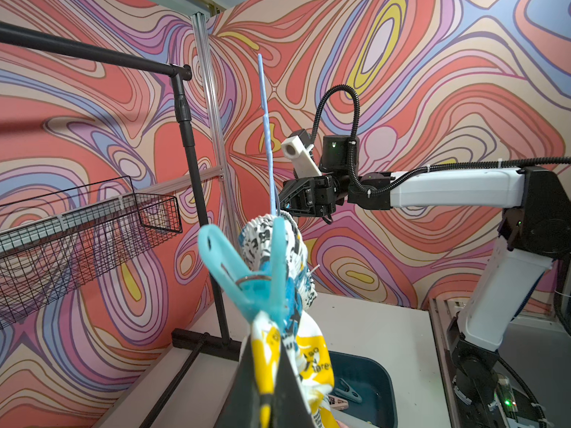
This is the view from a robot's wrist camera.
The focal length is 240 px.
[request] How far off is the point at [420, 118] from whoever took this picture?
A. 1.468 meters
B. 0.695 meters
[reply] B
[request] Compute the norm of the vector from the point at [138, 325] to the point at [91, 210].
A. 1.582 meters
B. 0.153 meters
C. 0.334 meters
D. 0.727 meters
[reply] C
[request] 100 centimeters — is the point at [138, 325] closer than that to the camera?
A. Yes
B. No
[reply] A
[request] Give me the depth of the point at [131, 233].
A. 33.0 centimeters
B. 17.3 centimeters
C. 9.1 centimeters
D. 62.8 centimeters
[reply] D
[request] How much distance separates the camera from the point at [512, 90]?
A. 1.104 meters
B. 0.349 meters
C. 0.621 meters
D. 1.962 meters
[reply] C
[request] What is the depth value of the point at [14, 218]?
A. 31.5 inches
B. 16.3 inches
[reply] B
